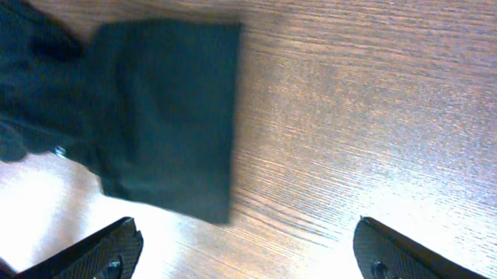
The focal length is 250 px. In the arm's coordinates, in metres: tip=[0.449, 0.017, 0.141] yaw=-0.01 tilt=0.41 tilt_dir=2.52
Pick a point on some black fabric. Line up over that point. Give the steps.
Black fabric: at (125, 101)
Where the gripper would land: (301, 147)
Gap right in the image ≈ -0.207 m
Gap up in the image ≈ 0.037 m
Image right, in the arm's axes = (cos(yaw), sin(yaw)) = (cos(-0.01), sin(-0.01)) = (1.000, -0.010)
Image up, in the arm's axes = (-sin(yaw), cos(yaw)) = (0.010, 1.000)
Move = gap right × image right + gap up × image up = -0.207 × (1.000, -0.010) + 0.037 × (0.010, 1.000) = (-0.207, 0.039) m
New position = tip + move = (0.449, 0.017) + (-0.207, 0.039) = (0.242, 0.056) m
Distance to move = √((-0.207)² + 0.039²) = 0.211 m
Lined up already (within 0.02 m)? 0.211 ≥ 0.02, so no
